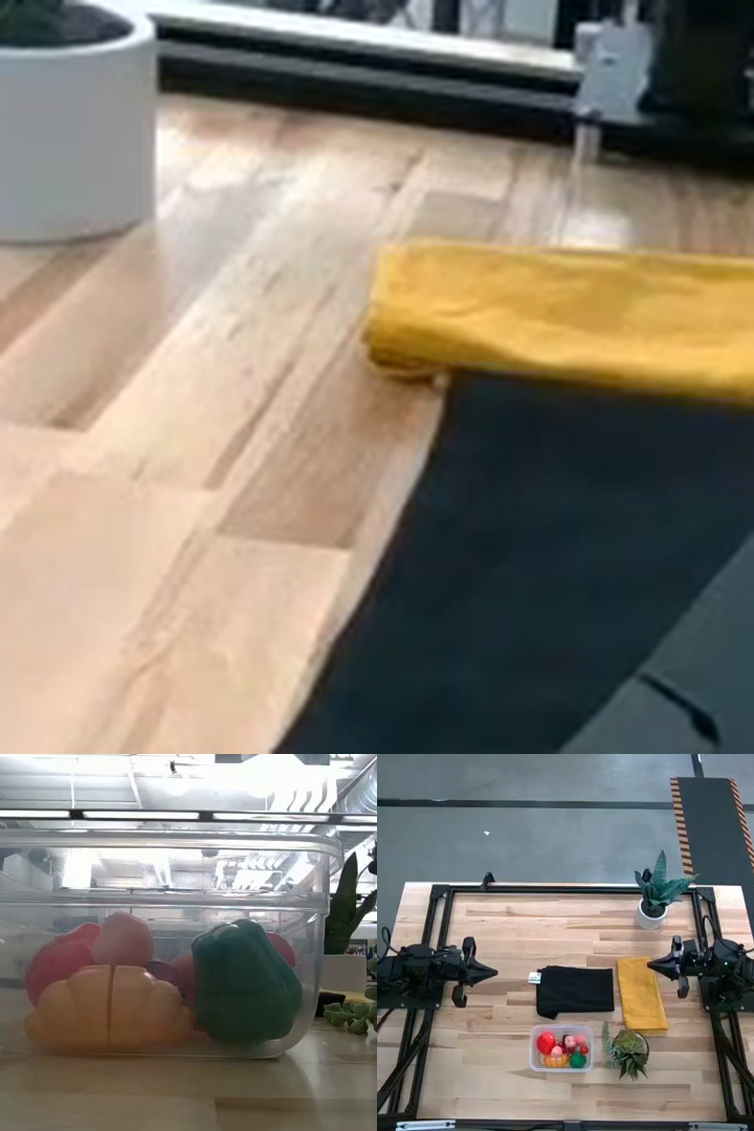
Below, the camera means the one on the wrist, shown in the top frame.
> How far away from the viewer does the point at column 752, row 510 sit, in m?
0.406 m.
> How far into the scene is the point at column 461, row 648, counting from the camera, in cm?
36.4 cm.
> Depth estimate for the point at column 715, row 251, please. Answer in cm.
62.1 cm.
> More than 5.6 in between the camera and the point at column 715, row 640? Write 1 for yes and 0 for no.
0
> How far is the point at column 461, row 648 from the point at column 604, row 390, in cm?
14.1 cm.
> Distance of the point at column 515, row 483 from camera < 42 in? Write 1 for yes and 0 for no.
1
